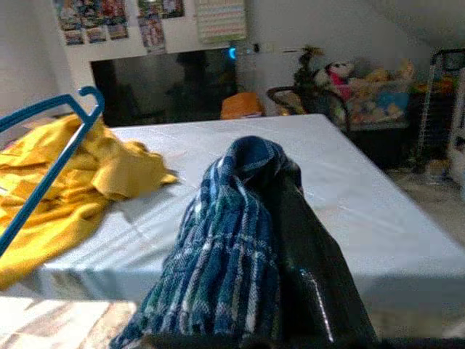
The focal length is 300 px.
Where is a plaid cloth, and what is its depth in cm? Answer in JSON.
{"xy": [216, 287], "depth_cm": 6.1}
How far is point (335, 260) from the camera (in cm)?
6.0
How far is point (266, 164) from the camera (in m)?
0.08
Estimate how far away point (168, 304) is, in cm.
6.2
